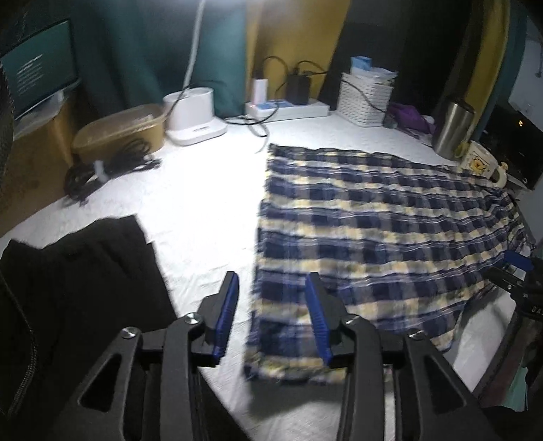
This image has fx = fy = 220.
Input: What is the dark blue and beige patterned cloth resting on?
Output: It is lying on the white table.
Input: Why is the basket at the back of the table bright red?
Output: The basket at the back isn't red; it's white.
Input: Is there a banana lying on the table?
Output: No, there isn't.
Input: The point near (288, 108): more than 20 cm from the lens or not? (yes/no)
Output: yes
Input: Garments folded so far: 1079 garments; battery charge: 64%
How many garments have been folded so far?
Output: 1079 garments
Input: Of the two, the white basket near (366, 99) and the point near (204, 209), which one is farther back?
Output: the white basket
